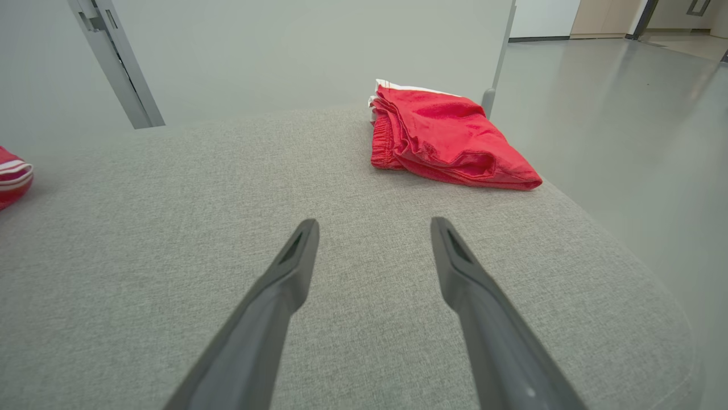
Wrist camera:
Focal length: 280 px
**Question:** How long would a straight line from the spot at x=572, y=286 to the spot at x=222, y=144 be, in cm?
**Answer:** 37.1 centimeters

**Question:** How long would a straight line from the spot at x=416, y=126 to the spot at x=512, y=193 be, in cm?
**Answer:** 11.4 centimeters

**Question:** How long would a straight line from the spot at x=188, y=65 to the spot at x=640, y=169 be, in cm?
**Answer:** 173.1 centimeters

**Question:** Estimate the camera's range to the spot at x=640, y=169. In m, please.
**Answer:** 1.188 meters

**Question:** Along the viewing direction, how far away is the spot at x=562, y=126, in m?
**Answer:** 1.502 meters

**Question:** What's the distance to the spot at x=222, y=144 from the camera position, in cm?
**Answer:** 33.3 centimeters

